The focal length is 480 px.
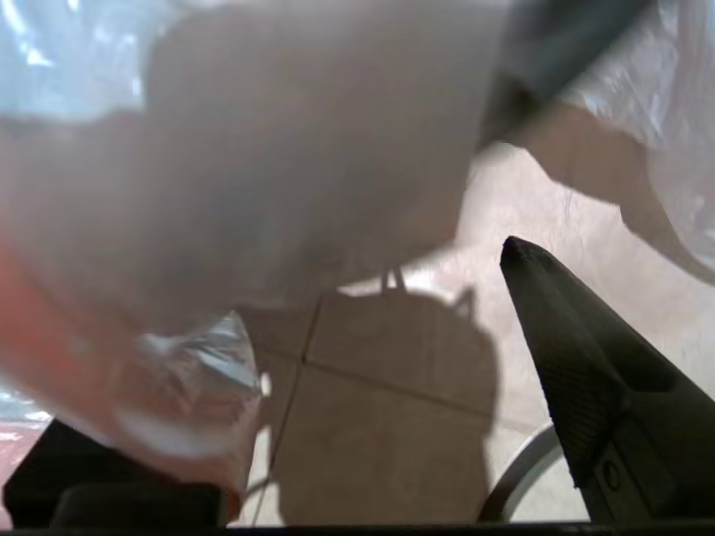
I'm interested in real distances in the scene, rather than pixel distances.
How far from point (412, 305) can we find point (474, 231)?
63mm

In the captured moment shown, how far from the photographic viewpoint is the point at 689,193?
298 mm

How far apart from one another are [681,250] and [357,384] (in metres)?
0.231

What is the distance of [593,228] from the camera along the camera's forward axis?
32.5cm

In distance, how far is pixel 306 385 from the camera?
0.323 m

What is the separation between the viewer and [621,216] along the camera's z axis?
325mm

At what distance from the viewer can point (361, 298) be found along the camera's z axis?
324 millimetres

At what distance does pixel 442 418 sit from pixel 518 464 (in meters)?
0.061

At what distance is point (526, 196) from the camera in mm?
322

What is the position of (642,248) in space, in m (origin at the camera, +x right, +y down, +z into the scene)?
(0.185, -0.013, 0.328)

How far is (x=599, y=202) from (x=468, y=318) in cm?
11.3

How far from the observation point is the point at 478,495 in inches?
13.14

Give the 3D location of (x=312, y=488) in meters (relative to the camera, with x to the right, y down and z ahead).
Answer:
(-0.031, 0.151, 0.328)

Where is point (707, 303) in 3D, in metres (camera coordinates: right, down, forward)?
(0.231, 0.024, 0.334)

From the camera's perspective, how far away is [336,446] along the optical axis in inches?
12.85

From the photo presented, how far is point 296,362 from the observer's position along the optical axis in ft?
1.055
